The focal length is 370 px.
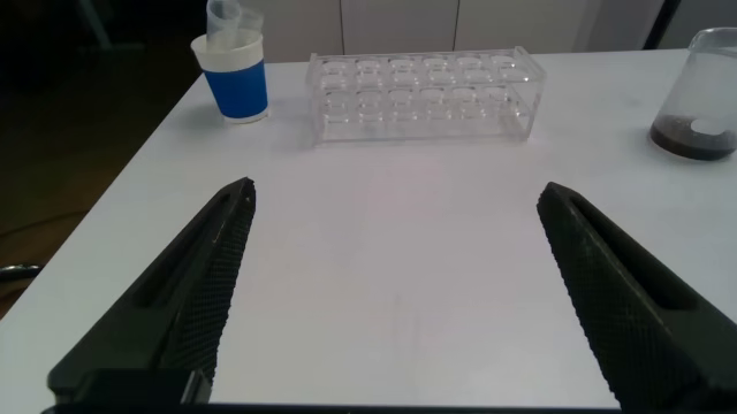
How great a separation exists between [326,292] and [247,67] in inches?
10.87

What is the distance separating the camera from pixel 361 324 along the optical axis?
24.9cm

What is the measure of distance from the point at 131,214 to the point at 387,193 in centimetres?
23.6

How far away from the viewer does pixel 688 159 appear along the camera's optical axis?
0.37 metres

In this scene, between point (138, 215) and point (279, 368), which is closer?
point (279, 368)

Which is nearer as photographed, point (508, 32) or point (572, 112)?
point (572, 112)

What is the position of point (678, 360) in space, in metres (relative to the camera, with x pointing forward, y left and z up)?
(0.065, -0.056, -0.027)

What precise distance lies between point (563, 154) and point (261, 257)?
315mm

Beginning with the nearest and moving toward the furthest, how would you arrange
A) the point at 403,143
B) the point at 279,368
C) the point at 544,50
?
the point at 279,368
the point at 403,143
the point at 544,50

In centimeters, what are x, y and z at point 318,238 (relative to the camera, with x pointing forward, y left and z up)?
(30.8, 3.6, -2.7)

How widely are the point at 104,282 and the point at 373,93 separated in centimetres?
28.7

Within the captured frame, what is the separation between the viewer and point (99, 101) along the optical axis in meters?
2.26

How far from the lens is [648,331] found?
72mm

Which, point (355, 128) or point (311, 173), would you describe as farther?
point (355, 128)

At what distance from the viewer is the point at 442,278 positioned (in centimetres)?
27.3

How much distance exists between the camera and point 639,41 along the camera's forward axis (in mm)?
1175

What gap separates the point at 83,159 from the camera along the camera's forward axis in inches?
71.53

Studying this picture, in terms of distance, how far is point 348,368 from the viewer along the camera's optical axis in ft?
0.75

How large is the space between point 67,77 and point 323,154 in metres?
3.04

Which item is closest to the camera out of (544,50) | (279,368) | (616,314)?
(616,314)

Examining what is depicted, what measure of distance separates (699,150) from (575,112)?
126 millimetres

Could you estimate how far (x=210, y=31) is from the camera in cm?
38.3

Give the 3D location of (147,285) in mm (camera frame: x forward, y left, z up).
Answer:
(77, 45, -17)
